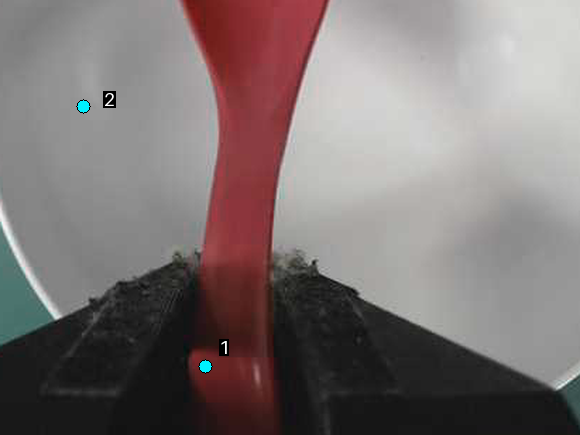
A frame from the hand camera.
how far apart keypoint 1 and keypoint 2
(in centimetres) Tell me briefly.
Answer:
roughly 10.0 cm
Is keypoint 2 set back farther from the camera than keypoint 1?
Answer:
Yes.
